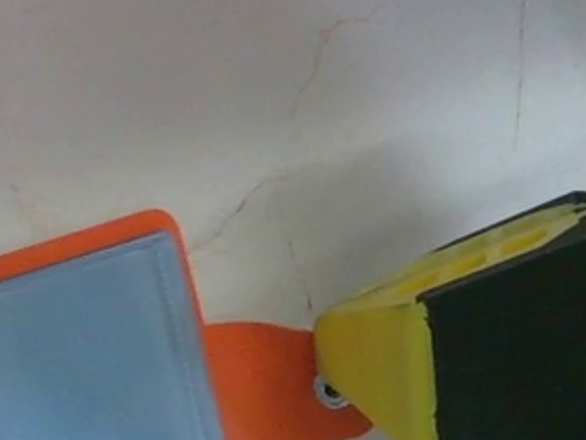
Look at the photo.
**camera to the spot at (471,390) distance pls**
16.3 centimetres

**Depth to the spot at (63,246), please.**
17.0 centimetres

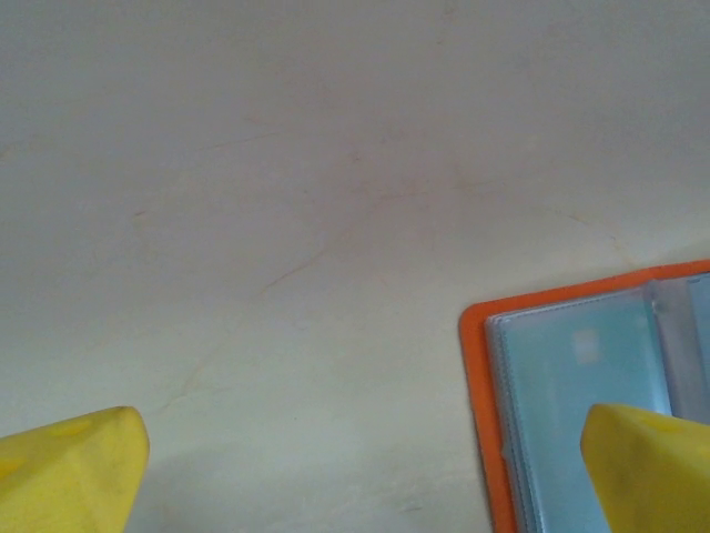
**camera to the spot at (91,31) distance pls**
13.4 centimetres

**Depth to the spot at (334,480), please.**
14.1 centimetres

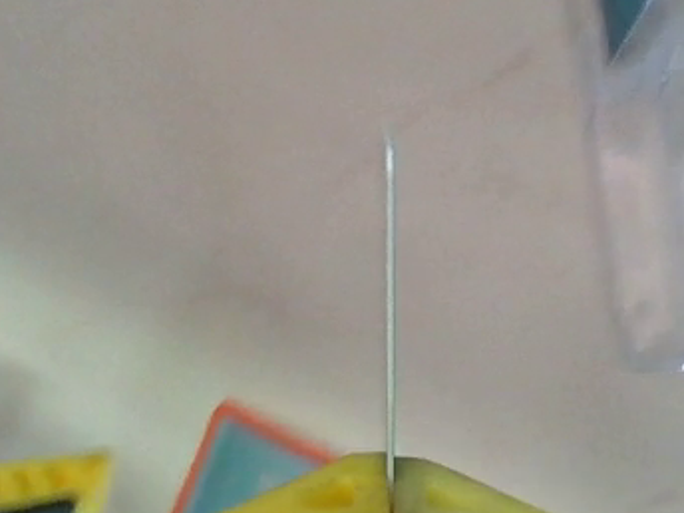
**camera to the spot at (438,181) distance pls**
30.3 centimetres

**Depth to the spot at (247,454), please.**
32.0 centimetres

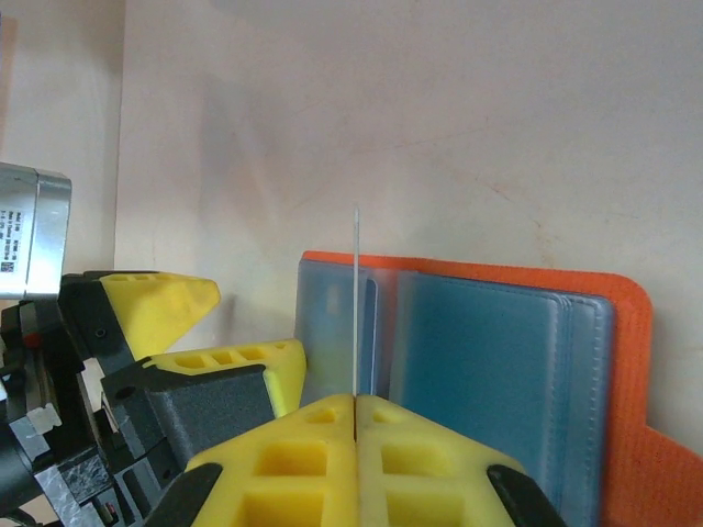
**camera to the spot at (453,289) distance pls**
12.8 centimetres

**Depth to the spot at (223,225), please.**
28.3 centimetres

